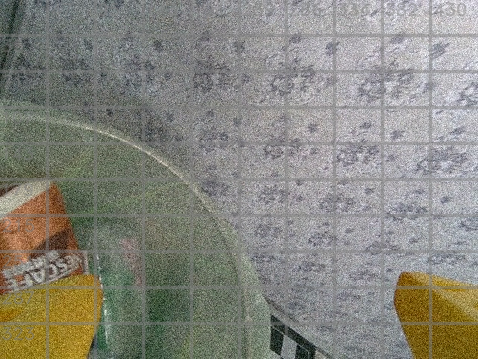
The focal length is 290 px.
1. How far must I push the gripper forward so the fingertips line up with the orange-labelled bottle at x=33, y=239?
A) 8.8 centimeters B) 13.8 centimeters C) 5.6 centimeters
A
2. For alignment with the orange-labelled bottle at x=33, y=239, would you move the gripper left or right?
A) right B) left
B
